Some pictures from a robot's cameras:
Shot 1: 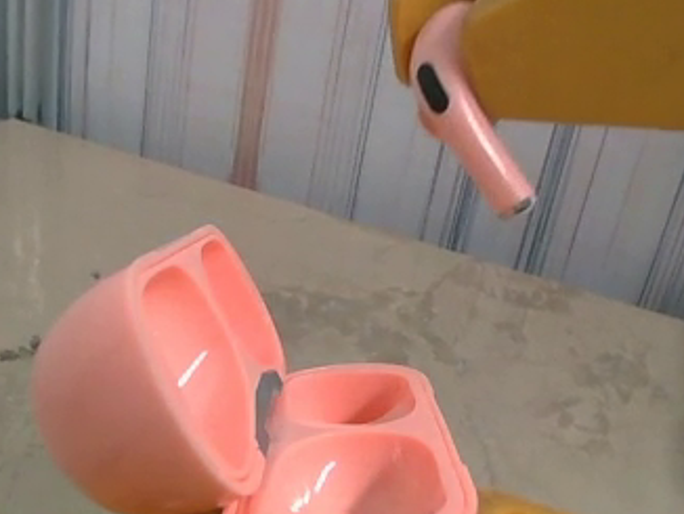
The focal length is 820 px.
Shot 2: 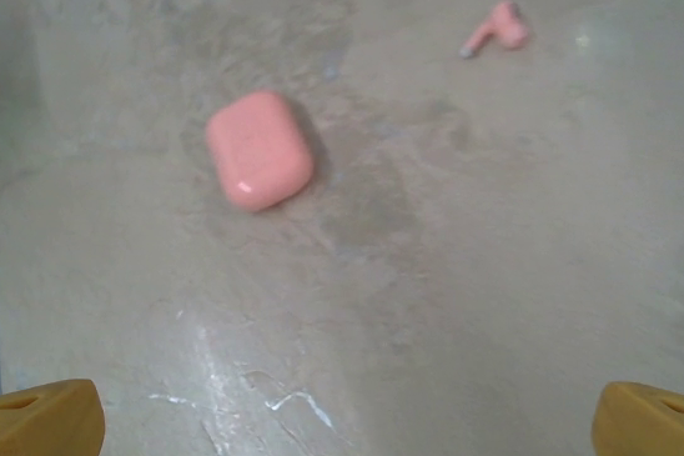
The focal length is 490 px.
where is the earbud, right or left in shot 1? right
